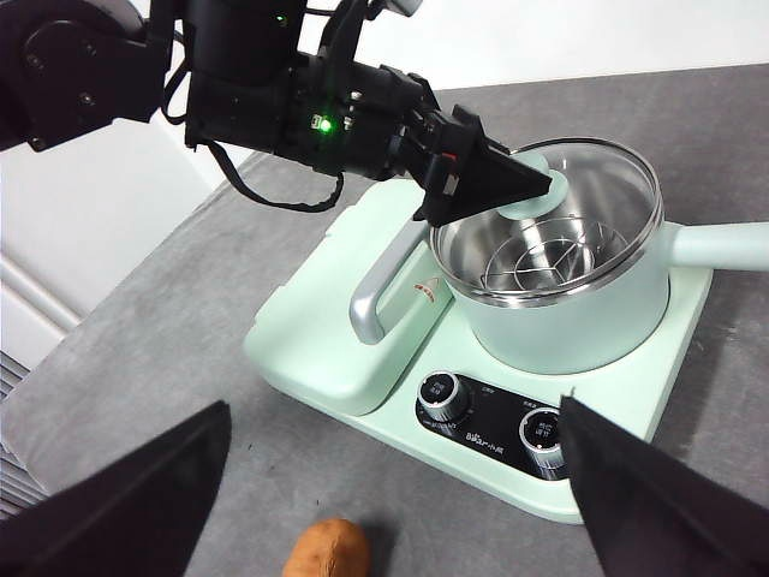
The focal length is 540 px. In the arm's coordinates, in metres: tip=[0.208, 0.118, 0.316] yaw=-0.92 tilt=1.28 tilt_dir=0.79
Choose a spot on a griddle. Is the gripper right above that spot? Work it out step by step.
Griddle: pixel (343, 331)
Going straight down, the gripper lands: below the picture
Gap right in the picture ≈ -0.135 m
Gap up in the picture ≈ 0.256 m
Picture right, in the arm's axes = (cos(yaw), sin(yaw)) = (cos(-0.92), sin(-0.92)) = (0.606, -0.796)
Picture up, in the arm's axes = (-sin(yaw), cos(yaw)) = (0.796, 0.606)
Move = gap right * picture right + gap up * picture up = -0.135 * (0.606, -0.796) + 0.256 * (0.796, 0.606) = (0.122, 0.263) m
New position = tip + move = (0.208, 0.118) + (0.122, 0.263) = (0.330, 0.381) m
Distance to move = sqrt(0.122^2 + 0.263^2) = 0.290 m
Lined up (within 0.02 m)? 0.290 >= 0.02, so no
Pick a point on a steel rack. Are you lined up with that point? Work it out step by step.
Steel rack: pixel (541, 266)
Going straight down, the gripper lands: below the picture
Gap right in the picture ≈ 0.038 m
Gap up in the picture ≈ 0.255 m
Picture right, in the arm's axes = (cos(yaw), sin(yaw)) = (cos(-0.92), sin(-0.92)) = (0.606, -0.796)
Picture up, in the arm's axes = (-sin(yaw), cos(yaw)) = (0.796, 0.606)
Move = gap right * picture right + gap up * picture up = 0.038 * (0.606, -0.796) + 0.255 * (0.796, 0.606) = (0.226, 0.124) m
New position = tip + move = (0.208, 0.118) + (0.226, 0.124) = (0.434, 0.242) m
Distance to move = sqrt(0.226^2 + 0.124^2) = 0.258 m
Lined up (within 0.02 m)? 0.258 >= 0.02, so no
